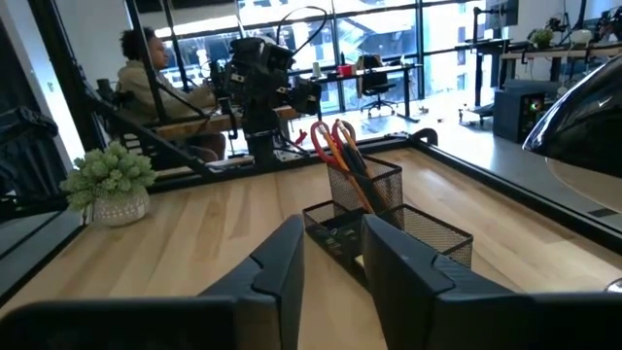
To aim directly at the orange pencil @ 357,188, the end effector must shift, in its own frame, down.
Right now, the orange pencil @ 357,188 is 33.0 cm from the gripper tips.
